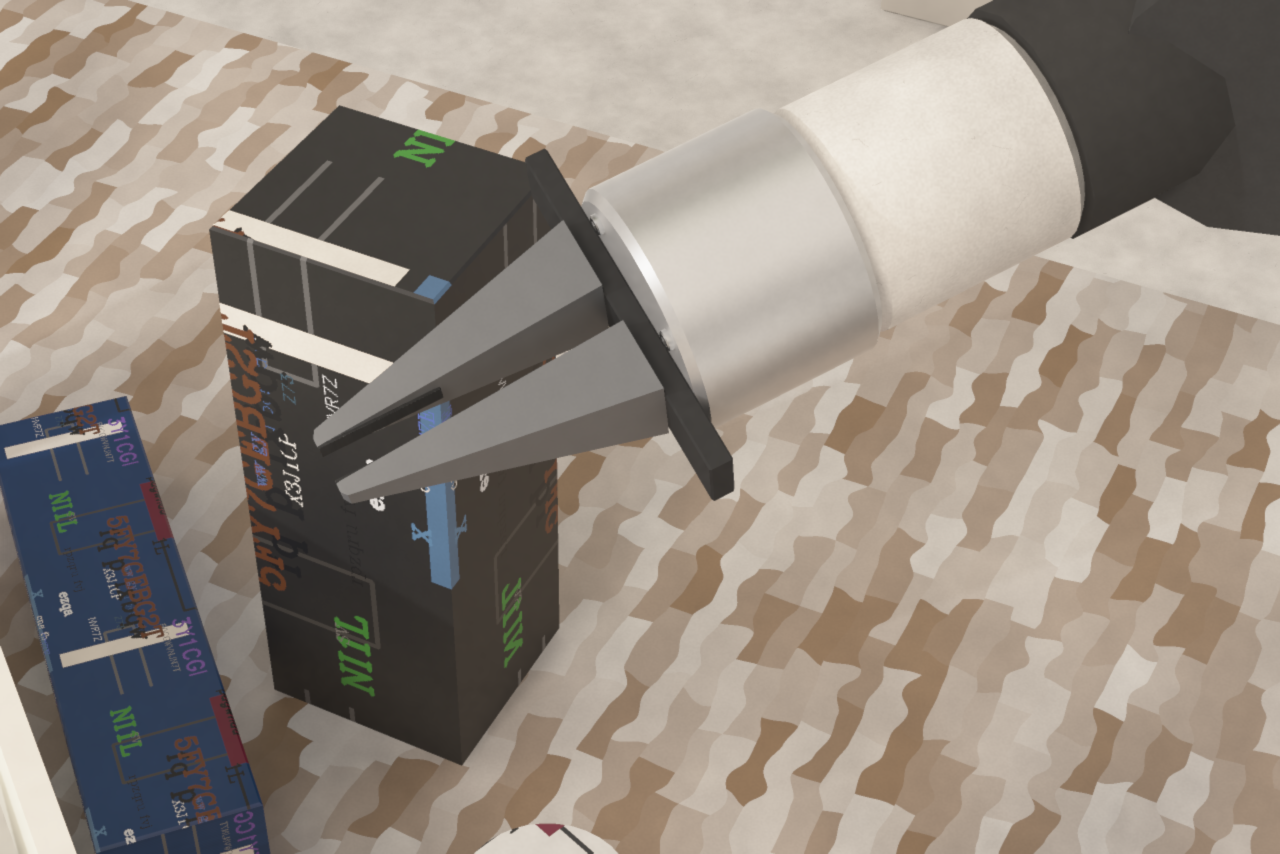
Query: Distance of the point at (145,513) relative to the box at (305,337) (mm)? Roughly is fine. Return JSON.
Result: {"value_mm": 145}
Query: How far does the box at (305,337) lie from the point of view of this shot (mm)? Roughly is fine. Return JSON.
Result: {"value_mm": 604}
Query: Give me the range from the camera to the point at (145,513). (in mm) Roughly is fine. Return JSON.
Result: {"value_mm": 721}
